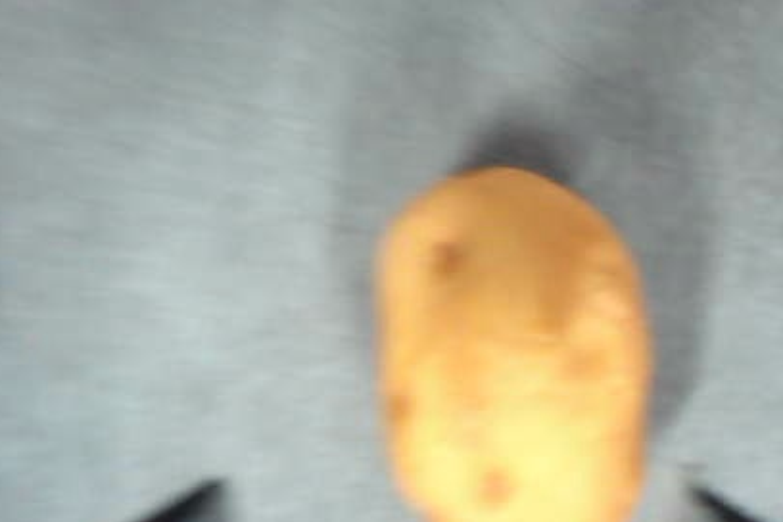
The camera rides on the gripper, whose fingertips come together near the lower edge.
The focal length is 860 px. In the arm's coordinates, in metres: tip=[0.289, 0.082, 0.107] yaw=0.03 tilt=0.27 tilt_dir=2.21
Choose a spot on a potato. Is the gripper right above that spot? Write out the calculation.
Potato: at (513, 375)
Spot straight below the gripper: (490, 432)
Error right in the image: about 0.004 m
Error up in the image: about 0.012 m
Image right, in the arm's axes = (cos(yaw), sin(yaw)) = (cos(0.03), sin(0.03)) = (1.000, 0.030)
Image up, in the arm's axes = (-sin(yaw), cos(yaw)) = (-0.030, 1.000)
Move = error right * image right + error up * image up = 0.004 * (1.000, 0.030) + 0.012 * (-0.030, 1.000) = (0.004, 0.012) m
Target = tip + move = (0.289, 0.082) + (0.004, 0.012) = (0.293, 0.094) m
Distance to move = sqrt(0.004^2 + 0.012^2) = 0.013 m
Lined up (within 0.02 m)? 0.013 < 0.02, so yes
